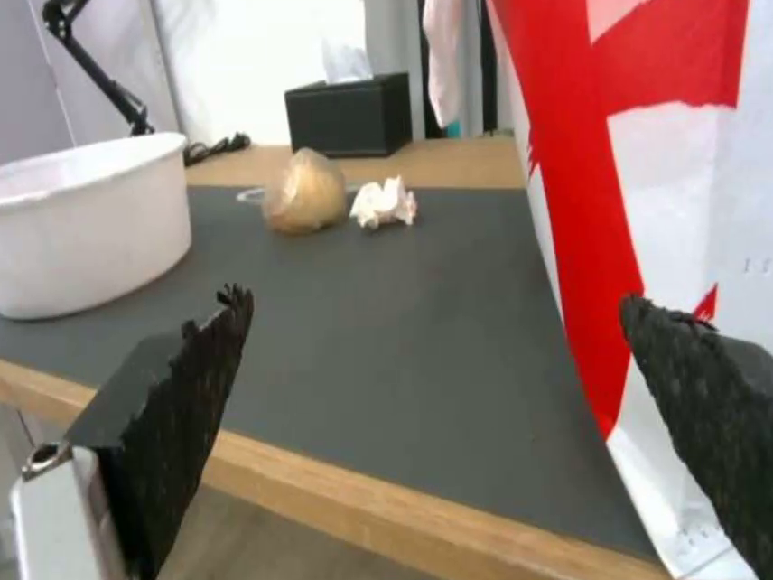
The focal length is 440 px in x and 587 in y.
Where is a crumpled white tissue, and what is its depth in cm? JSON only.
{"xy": [383, 202], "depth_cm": 48.0}
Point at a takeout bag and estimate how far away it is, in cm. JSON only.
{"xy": [687, 159], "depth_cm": 13.5}
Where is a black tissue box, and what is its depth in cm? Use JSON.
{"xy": [349, 116], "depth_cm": 76.9}
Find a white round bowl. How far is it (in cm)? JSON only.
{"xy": [72, 224], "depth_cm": 37.7}
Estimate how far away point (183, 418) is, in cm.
8.6
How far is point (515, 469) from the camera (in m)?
0.222
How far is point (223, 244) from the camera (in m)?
0.511
